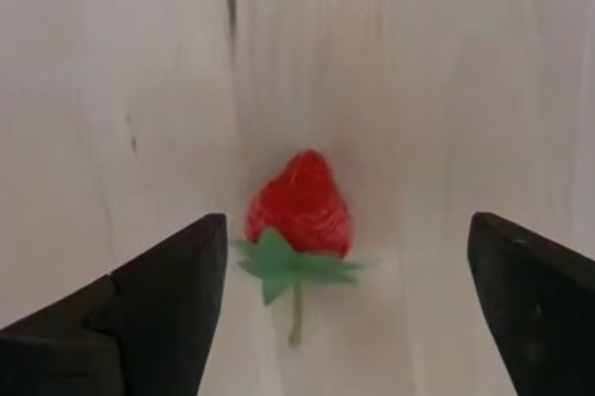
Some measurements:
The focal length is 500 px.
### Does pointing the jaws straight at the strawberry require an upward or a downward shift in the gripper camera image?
Down

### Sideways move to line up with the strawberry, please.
Left 0.8 cm

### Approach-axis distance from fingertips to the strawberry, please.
2.6 cm

